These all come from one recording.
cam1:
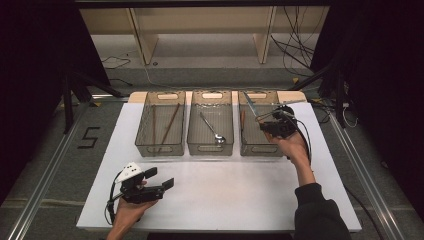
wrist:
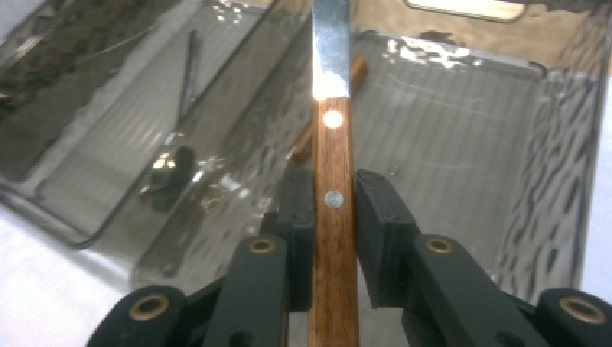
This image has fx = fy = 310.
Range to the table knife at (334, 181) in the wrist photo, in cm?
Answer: 9 cm
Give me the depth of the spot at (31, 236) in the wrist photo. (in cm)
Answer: 24 cm
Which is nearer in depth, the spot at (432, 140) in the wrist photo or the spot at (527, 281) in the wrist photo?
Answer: the spot at (527, 281) in the wrist photo
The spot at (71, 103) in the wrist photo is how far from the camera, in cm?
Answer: 27 cm
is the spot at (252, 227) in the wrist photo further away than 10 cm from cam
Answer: yes
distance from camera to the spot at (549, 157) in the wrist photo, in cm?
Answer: 17 cm
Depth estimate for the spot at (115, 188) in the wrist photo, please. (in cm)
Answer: 24 cm
